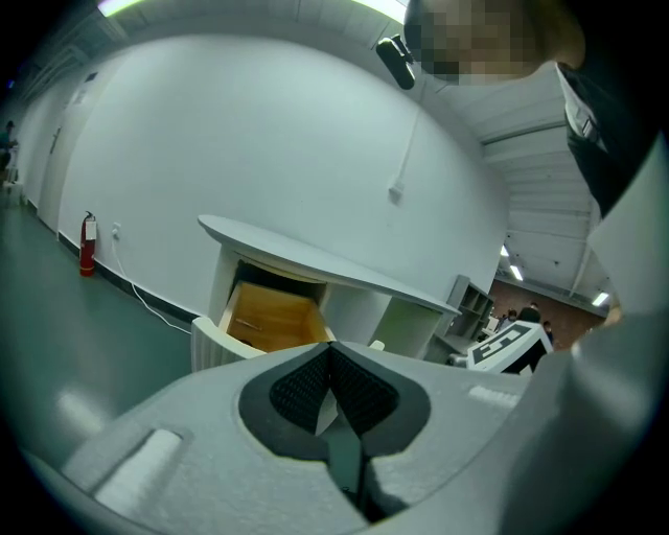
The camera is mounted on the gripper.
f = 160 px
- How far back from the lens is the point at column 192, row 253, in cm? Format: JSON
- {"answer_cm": 70.9}
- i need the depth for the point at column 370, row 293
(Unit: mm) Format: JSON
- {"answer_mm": 1028}
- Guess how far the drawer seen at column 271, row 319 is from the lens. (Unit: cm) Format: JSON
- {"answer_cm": 42.9}
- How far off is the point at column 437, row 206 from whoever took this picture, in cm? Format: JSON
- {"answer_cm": 105.4}
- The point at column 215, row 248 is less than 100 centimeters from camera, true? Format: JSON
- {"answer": true}
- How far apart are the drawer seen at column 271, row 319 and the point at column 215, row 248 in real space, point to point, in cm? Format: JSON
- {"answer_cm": 61.2}
